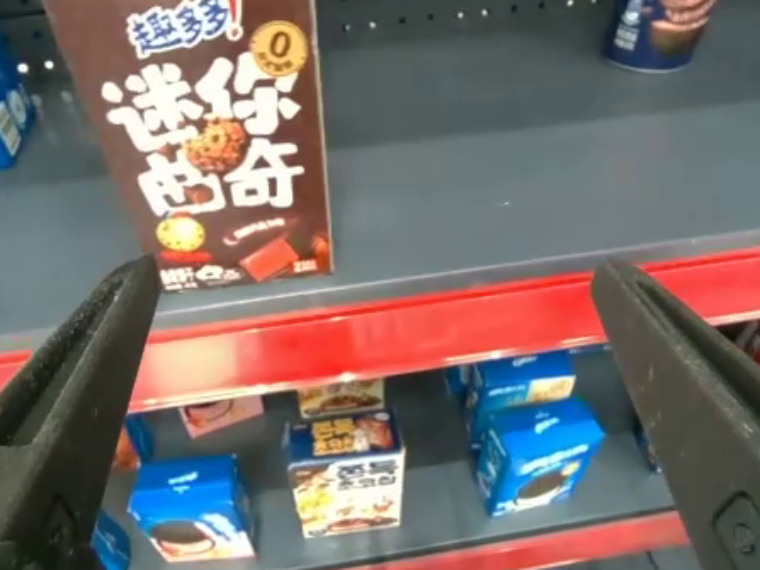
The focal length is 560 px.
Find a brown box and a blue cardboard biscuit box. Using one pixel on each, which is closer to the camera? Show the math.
Brown box: at (192, 67), depth: about 20.9 cm
Blue cardboard biscuit box: at (541, 443), depth: about 51.2 cm
Compare the depths: 20.9 < 51.2
Closer: brown box
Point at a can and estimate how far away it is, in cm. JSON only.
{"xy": [658, 26], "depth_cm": 38.6}
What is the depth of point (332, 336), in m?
0.280
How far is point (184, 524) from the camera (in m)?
0.493
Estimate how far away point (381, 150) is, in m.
0.353
